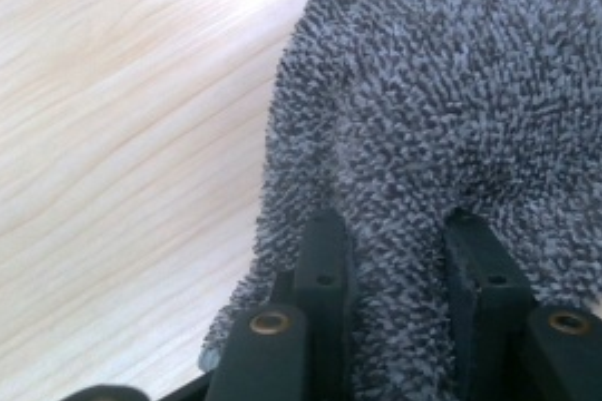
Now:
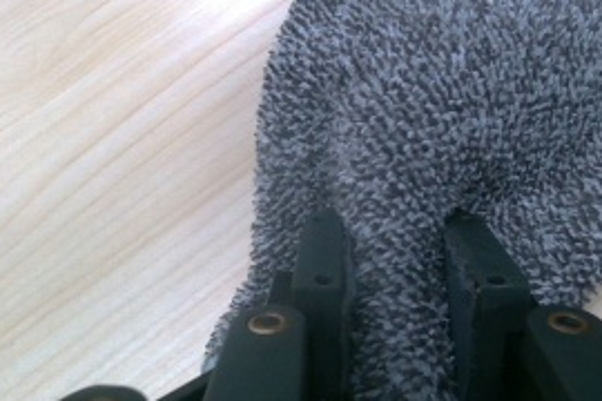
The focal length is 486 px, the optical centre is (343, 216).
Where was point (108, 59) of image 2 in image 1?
[146, 50]
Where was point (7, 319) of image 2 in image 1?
[27, 316]
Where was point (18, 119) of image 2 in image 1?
[49, 106]
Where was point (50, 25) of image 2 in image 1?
[86, 12]
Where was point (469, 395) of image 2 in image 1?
on the gripper
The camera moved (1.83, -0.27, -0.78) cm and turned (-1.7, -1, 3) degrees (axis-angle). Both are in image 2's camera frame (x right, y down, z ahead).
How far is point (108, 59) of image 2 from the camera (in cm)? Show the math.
In image 1: (146, 50)
Lens distortion: small
Without the rotation = (146, 50) rotated by (1.7, 1, -3) degrees = (145, 45)
Shift in x = 145 - 108 = 37 px
Pixels from centre = 145 - 343 = -198 px
Depth = (focal length · move right - pixels from centre · move ahead) / shift = (486 · 1.83 - (-198) · (-0.78)) / 37 = (889.38 - 154.44) / 37 = 734.94 / 37 = 19.9 cm
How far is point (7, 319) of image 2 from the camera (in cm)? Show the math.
In image 1: (27, 316)
Lens distortion: small
Without the rotation = (27, 316) rotated by (1.7, 1, -3) degrees = (46, 316)
Shift in x = 46 - 7 = 39 px
Pixels from centre = 46 - 343 = -297 px
Depth = (focal length · move right - pixels from centre · move ahead) / shift = (486 · 1.83 - (-297) · (-0.78)) / 39 = (889.38 - 231.66) / 39 = 657.72 / 39 = 16.9 cm
